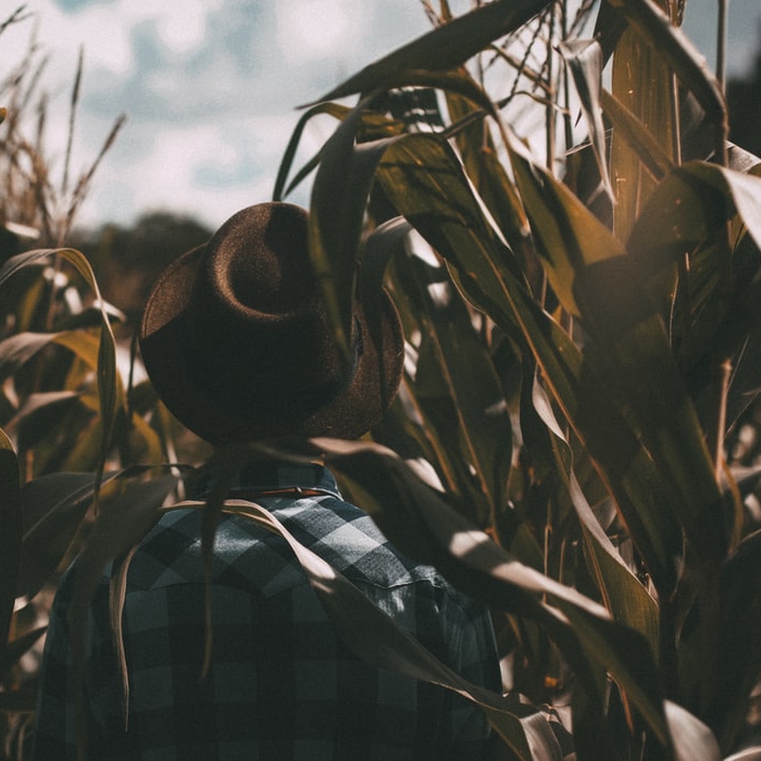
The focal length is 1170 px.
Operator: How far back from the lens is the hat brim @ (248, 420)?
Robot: 1193 mm
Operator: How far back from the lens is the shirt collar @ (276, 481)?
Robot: 1261 mm
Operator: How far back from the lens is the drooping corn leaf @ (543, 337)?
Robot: 975 mm
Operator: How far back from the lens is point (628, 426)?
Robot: 949 mm
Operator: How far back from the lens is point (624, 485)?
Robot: 975 mm
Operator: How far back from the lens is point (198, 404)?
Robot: 1237 mm
